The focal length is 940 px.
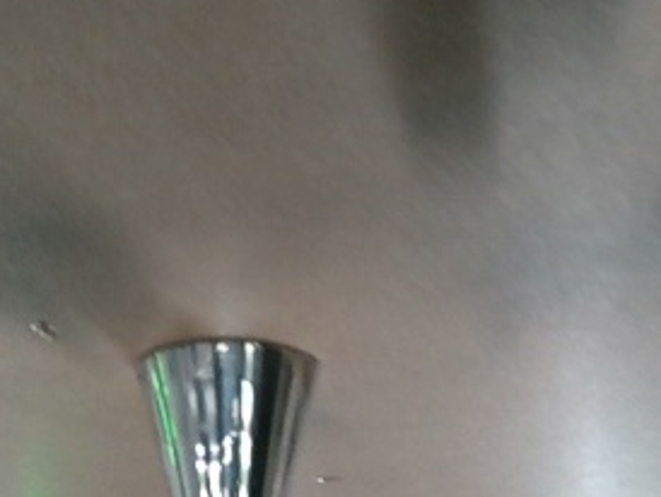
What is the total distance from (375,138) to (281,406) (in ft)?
0.296

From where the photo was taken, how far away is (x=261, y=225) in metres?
0.147

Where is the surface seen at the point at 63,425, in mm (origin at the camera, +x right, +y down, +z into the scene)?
(-75, 50, 259)

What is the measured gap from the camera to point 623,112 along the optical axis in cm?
12.0

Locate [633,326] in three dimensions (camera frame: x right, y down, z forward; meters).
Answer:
(0.064, 0.017, 0.196)

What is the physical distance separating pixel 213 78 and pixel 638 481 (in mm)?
324

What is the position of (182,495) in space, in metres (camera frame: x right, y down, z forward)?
(-0.032, 0.053, 0.195)

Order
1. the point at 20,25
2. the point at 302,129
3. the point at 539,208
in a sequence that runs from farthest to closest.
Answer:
the point at 539,208, the point at 302,129, the point at 20,25

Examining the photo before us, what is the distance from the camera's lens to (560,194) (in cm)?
13.9

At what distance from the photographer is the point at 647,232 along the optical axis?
0.153 metres

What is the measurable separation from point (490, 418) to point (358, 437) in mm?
43

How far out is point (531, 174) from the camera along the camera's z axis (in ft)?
0.438

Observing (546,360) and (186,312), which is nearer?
(186,312)

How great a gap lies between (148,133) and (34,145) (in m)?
0.015

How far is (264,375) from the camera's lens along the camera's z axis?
196mm

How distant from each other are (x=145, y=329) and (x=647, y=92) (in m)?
0.109

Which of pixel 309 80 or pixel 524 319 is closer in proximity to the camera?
pixel 309 80

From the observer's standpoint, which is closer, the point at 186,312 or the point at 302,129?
the point at 302,129

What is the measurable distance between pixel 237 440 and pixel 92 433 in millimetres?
89

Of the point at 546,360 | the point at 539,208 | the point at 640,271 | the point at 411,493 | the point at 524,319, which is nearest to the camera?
the point at 539,208

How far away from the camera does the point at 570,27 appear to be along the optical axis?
10.4 centimetres

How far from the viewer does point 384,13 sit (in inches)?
4.00

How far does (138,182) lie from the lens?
133 millimetres
